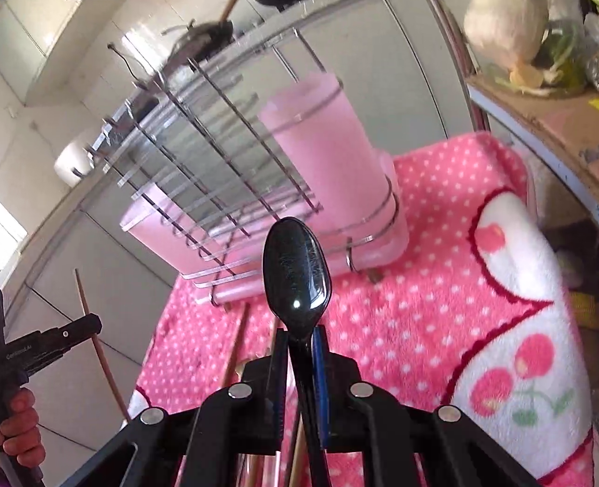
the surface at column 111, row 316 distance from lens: 818 mm.
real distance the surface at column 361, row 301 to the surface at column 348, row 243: 54 mm.
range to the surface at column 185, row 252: 318 mm.
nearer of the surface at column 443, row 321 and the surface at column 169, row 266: The surface at column 443, row 321.
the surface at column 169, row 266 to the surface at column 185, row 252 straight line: 918 mm.
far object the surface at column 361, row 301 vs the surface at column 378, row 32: The surface at column 378, row 32.
